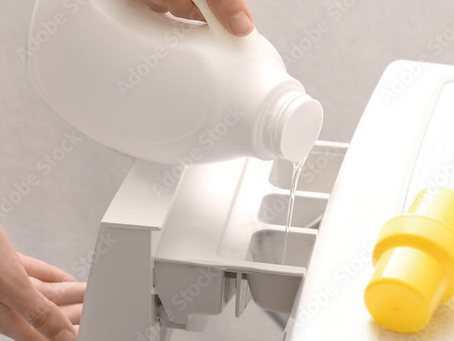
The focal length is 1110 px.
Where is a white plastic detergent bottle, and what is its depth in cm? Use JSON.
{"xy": [159, 71], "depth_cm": 88.7}
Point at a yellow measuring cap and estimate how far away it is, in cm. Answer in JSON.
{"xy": [420, 260], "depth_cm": 72.7}
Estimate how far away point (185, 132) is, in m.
0.889
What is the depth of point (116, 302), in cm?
89.2
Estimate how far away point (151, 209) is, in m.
0.885
